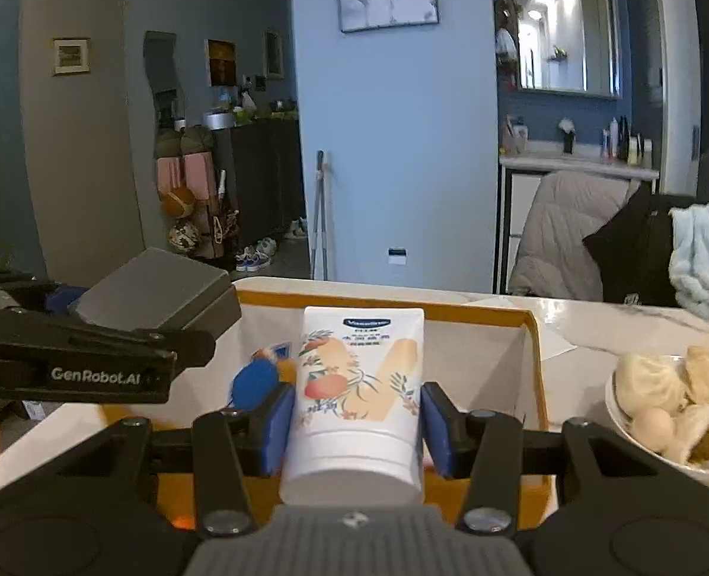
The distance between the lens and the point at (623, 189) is 2.9 ft.
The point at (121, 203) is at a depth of 8.0 ft.
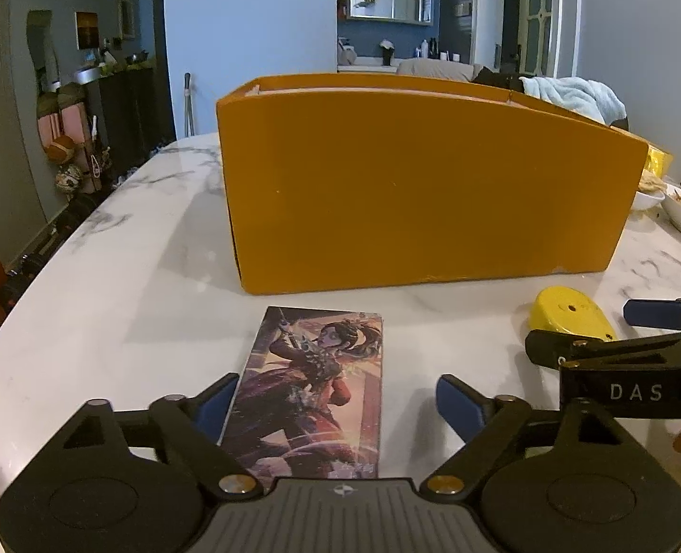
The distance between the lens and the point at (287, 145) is 0.5 ft.
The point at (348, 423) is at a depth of 0.4 ft.
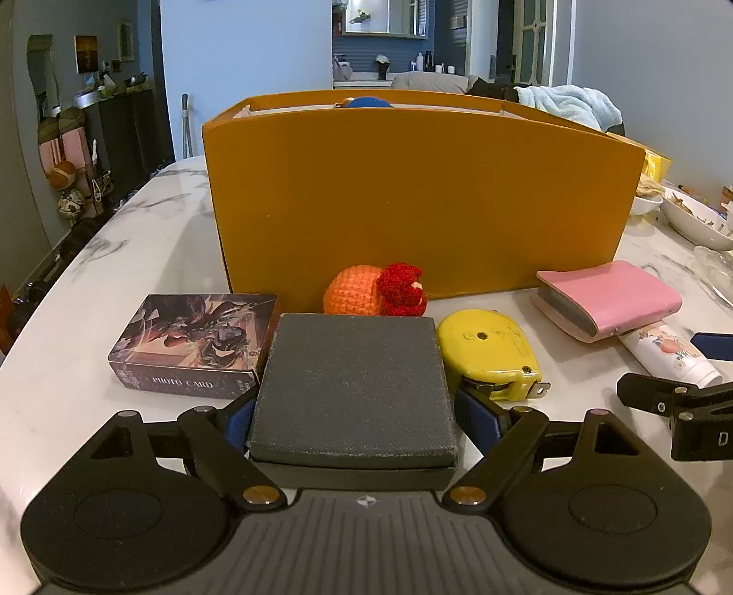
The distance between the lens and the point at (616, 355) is 0.6 ft.
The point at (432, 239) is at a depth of 0.6 ft.
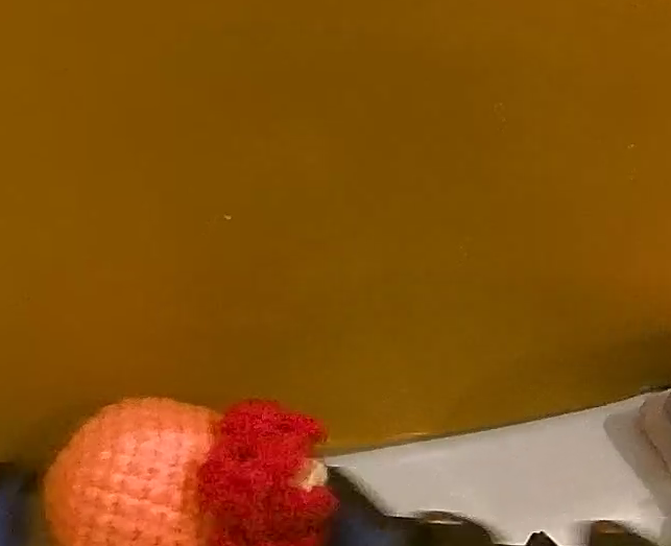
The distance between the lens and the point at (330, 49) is 0.4 ft.
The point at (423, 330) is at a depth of 0.5 ft.
